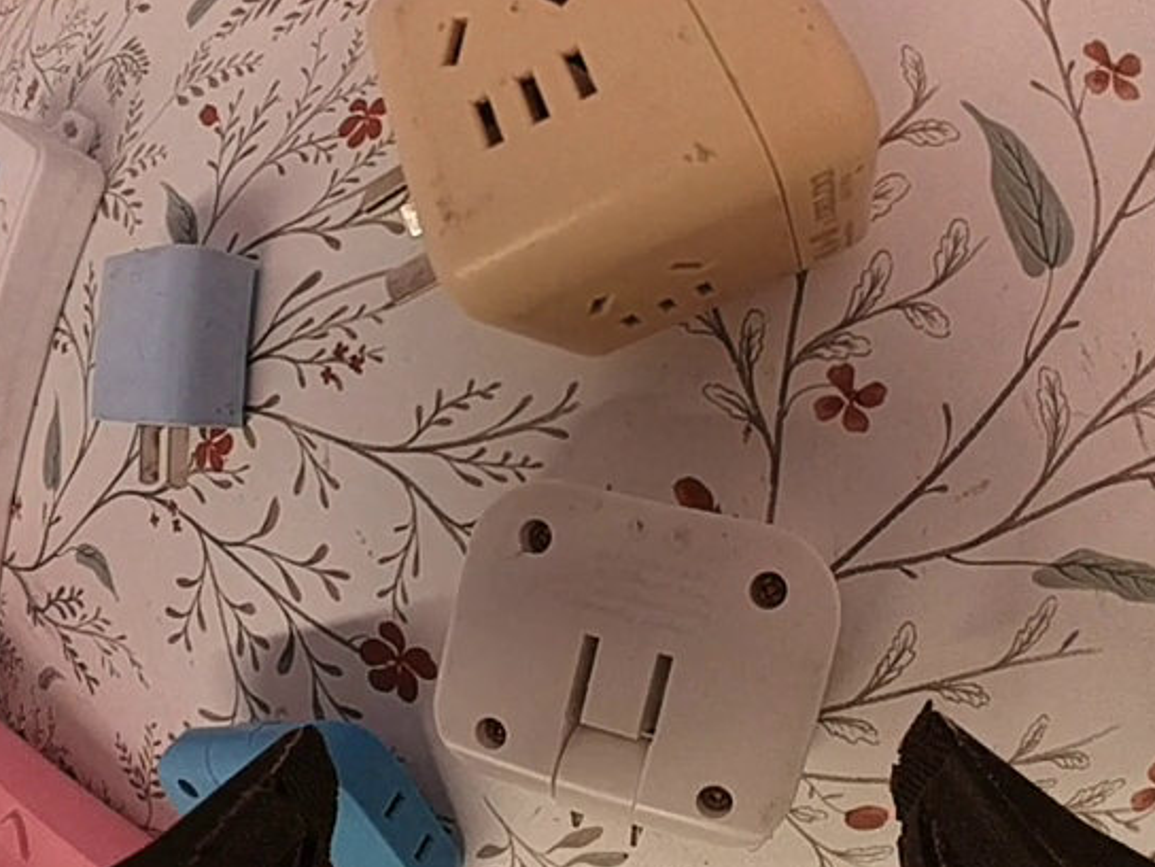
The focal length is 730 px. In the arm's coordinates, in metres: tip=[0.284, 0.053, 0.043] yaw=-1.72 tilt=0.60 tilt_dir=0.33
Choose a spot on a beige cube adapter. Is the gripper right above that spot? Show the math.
Beige cube adapter: pixel (614, 109)
Where the gripper would land: (646, 732)
Error right in the picture ≈ 0.009 m (measured parallel to the ground, though from here the point appears left of the landing spot)
Error up in the picture ≈ 0.084 m
Picture right, in the arm's axes = (cos(yaw), sin(yaw)) = (cos(-1.72), sin(-1.72)) = (-0.149, -0.989)
Picture up, in the arm's axes = (-sin(yaw), cos(yaw)) = (0.989, -0.149)
Move = error right × picture right + error up × picture up = 0.009 × (-0.149, -0.989) + 0.084 × (0.989, -0.149) = (0.082, -0.021) m
New position = tip + move = (0.284, 0.053) + (0.082, -0.021) = (0.366, 0.032) m
Distance to move = √(0.082² + (-0.021)²) = 0.085 m
Lined up (within 0.02 m)? 0.085 ≥ 0.02, so no
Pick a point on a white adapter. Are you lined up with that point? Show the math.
White adapter: pixel (640, 657)
Where the gripper would land: (646, 732)
Error right in the picture ≈ -0.001 m
Error up in the picture ≈ 0.013 m
Picture right, in the arm's axes = (cos(yaw), sin(yaw)) = (cos(-1.72), sin(-1.72)) = (-0.149, -0.989)
Picture up, in the arm's axes = (-sin(yaw), cos(yaw)) = (0.989, -0.149)
Move = error right × picture right + error up × picture up = -0.001 × (-0.149, -0.989) + 0.013 × (0.989, -0.149) = (0.013, -0.001) m
New position = tip + move = (0.284, 0.053) + (0.013, -0.001) = (0.297, 0.052) m
Distance to move = √(0.013² + (-0.001)²) = 0.013 m
Lined up (within 0.02 m)? 0.013 < 0.02, so yes
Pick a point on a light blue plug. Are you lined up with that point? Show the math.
Light blue plug: pixel (168, 364)
Where the gripper would land: (646, 732)
Error right in the picture ≈ -0.106 m
Error up in the picture ≈ 0.067 m
Picture right, in the arm's axes = (cos(yaw), sin(yaw)) = (cos(-1.72), sin(-1.72)) = (-0.149, -0.989)
Picture up, in the arm's axes = (-sin(yaw), cos(yaw)) = (0.989, -0.149)
Move = error right × picture right + error up × picture up = -0.106 × (-0.149, -0.989) + 0.067 × (0.989, -0.149) = (0.082, 0.095) m
New position = tip + move = (0.284, 0.053) + (0.082, 0.095) = (0.366, 0.148) m
Distance to move = √(0.082² + 0.095²) = 0.125 m
Lined up (within 0.02 m)? 0.125 ≥ 0.02, so no
